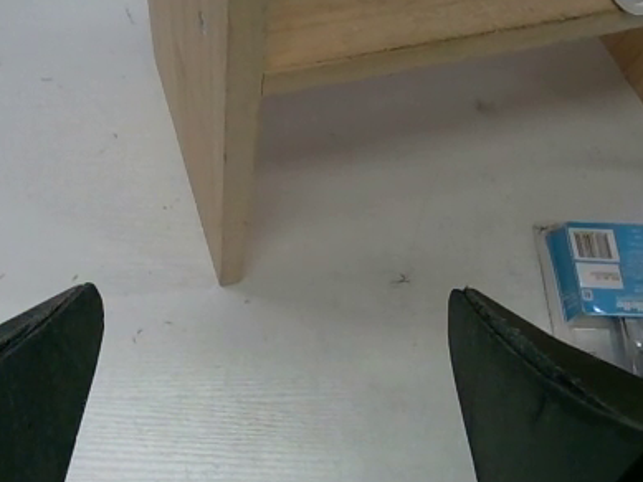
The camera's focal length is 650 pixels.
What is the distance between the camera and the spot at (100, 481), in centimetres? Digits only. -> 36.8
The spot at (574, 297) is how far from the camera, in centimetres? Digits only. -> 44.6
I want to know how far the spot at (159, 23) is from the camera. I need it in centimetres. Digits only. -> 39.9
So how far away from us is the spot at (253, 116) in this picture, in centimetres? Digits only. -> 26.0
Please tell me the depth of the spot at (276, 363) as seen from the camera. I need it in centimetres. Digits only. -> 41.2
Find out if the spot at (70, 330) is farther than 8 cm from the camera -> yes
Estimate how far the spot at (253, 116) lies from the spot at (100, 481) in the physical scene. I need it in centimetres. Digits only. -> 23.8
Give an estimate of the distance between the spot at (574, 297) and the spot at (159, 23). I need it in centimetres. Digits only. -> 32.7
